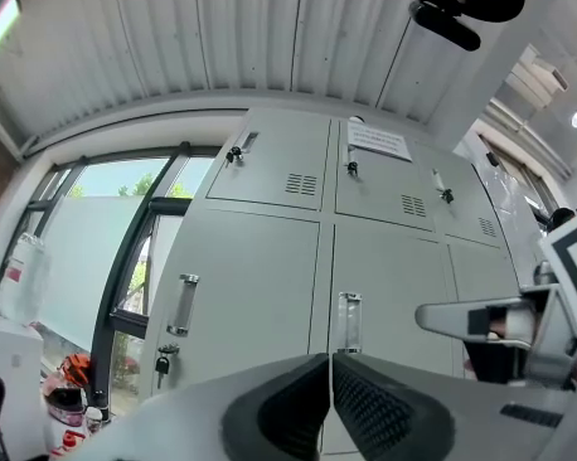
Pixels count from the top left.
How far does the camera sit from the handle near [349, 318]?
0.286 m

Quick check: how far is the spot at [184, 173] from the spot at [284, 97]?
1.030 m

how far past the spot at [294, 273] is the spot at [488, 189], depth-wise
0.194 m

